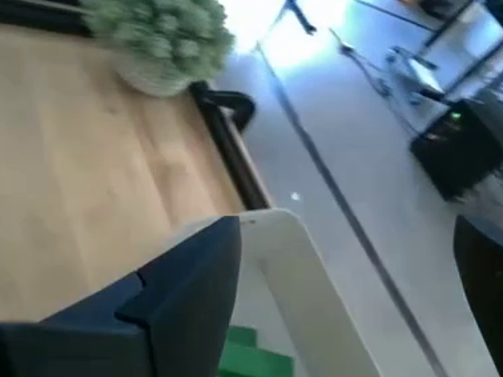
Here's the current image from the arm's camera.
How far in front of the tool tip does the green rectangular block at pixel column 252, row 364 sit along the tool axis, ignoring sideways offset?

18.8 cm

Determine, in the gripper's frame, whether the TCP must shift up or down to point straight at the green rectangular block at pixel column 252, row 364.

down

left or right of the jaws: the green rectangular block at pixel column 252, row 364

left

